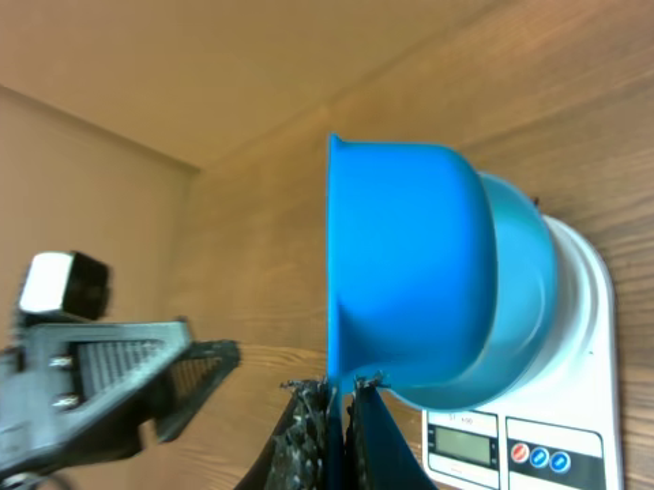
Q1. How far back from the lens is point x=215, y=53 in mm? Digits only.
A1. 603

Q2. how far is it point x=297, y=149 to point x=330, y=55
Answer in mm. Digits only.
A2. 161

Q3. What is the depth value of point x=297, y=149 in mm? Digits only.
A3. 692

